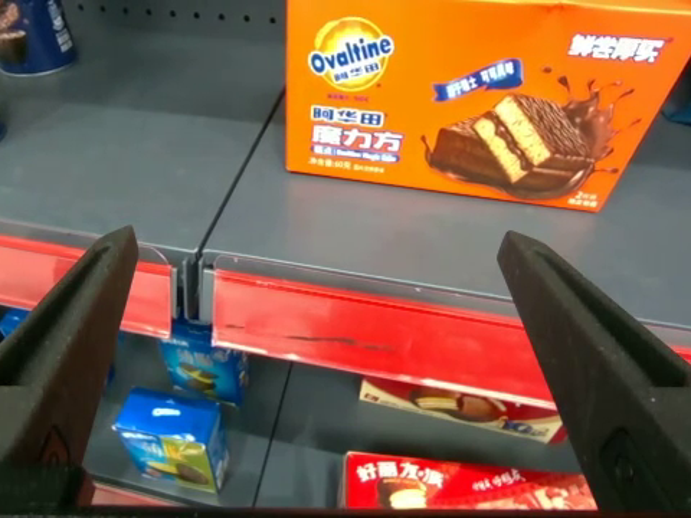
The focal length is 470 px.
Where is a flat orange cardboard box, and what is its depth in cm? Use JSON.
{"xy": [493, 95], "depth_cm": 24.1}
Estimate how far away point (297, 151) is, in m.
0.289
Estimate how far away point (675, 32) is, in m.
0.204
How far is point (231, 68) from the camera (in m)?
0.416
